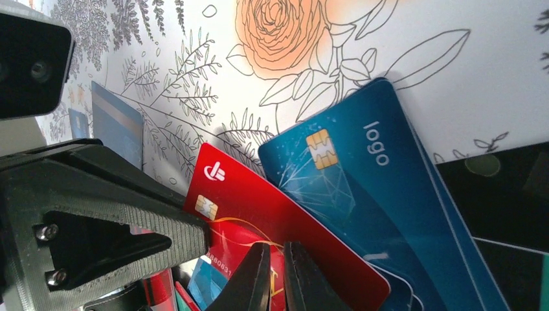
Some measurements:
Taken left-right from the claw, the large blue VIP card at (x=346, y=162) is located 0.019 m right.
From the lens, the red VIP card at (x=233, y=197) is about 0.111 m away.
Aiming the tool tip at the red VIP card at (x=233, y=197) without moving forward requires 0.019 m left and 0.010 m up.
